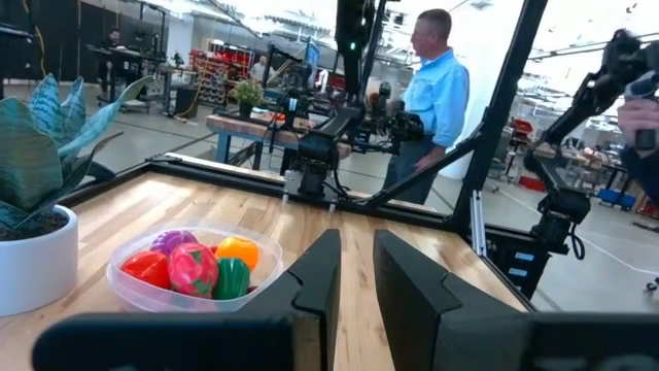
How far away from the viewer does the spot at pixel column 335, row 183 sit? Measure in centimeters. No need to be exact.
The depth is 84 cm.
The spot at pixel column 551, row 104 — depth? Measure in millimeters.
Its depth is about 4596 mm.
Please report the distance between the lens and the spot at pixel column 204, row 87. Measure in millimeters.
Maybe 4858 mm.
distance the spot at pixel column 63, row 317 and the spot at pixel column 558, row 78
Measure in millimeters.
Best guess: 5583 mm.
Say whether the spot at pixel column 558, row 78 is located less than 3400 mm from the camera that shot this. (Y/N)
N
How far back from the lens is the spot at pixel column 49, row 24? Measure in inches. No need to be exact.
164 in from the camera.
